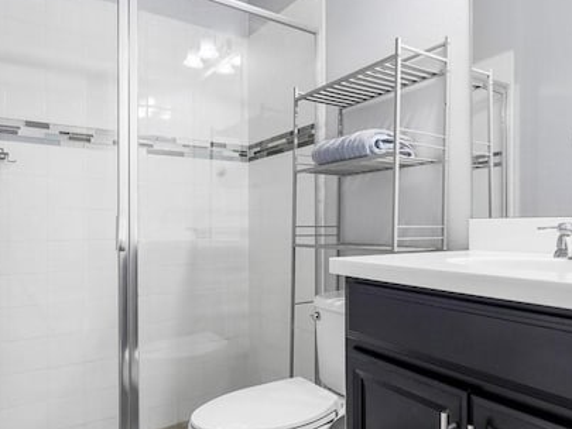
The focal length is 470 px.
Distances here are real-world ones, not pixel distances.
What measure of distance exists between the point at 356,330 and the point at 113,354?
1166mm

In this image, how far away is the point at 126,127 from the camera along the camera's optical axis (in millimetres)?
1764

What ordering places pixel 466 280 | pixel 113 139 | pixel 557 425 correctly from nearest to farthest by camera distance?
pixel 557 425 < pixel 466 280 < pixel 113 139

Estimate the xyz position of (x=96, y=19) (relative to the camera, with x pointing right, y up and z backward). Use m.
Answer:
(-0.70, 0.73, -1.84)

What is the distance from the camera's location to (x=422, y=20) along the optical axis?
1531 millimetres

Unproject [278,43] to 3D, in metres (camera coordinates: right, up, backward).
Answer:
(-0.03, 0.77, -2.13)

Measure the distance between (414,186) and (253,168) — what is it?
2.79 feet

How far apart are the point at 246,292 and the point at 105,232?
0.65 metres

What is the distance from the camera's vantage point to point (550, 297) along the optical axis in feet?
2.01

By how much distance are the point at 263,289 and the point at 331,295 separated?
1.92ft

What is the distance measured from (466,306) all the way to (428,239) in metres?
0.75

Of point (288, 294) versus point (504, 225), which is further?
point (288, 294)

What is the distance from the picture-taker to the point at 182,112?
2.03m

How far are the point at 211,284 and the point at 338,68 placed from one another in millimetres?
1063

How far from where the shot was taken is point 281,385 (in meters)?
1.55

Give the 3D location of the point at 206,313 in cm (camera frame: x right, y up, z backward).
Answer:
(-33, -43, -205)

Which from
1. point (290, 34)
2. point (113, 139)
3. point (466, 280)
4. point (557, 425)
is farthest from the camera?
point (290, 34)

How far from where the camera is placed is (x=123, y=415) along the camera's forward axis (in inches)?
68.7

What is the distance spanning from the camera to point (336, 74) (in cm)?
195

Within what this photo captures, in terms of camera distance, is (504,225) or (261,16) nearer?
(504,225)

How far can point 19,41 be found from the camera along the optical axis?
1878 mm

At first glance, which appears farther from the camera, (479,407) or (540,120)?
(540,120)

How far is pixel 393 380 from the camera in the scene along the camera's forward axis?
885 millimetres
